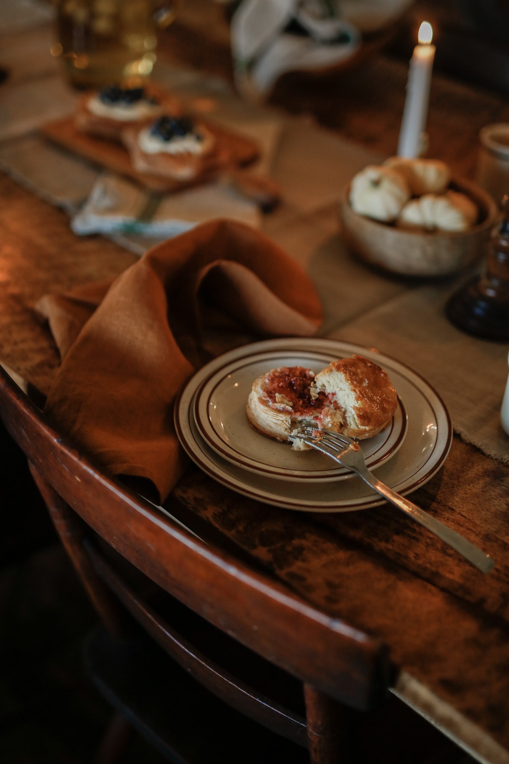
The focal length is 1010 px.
| physical length of the dinner plate near [328, 494] | 23.6 cm. |
| real length of the small side plate near [261, 448] | 18.0 cm. |
| more remote of the white cloth napkin near [158, 209] and the burnt orange linen napkin near [164, 339] | The white cloth napkin. |
| the silver fork size along longest axis | 19.4 cm. |
| measured depth of the silver fork | 84.0 cm. |
